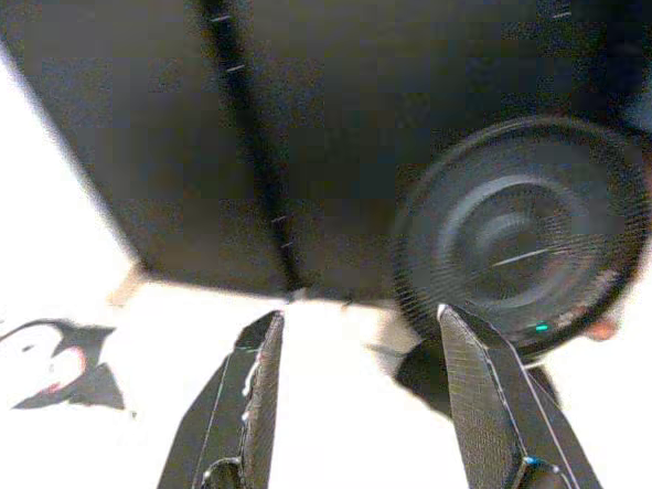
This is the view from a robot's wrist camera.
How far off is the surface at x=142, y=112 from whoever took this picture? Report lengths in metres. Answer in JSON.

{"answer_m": 0.852}

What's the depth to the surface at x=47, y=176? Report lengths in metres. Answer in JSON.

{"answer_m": 0.949}

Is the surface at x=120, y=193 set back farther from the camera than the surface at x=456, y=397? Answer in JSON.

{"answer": true}

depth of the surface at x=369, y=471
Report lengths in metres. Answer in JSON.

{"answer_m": 0.809}

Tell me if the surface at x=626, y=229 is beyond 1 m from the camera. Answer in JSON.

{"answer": false}

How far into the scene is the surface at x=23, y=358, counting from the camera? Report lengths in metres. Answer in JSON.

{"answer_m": 0.429}

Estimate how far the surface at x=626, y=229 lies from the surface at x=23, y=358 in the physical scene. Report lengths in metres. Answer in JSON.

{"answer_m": 0.715}

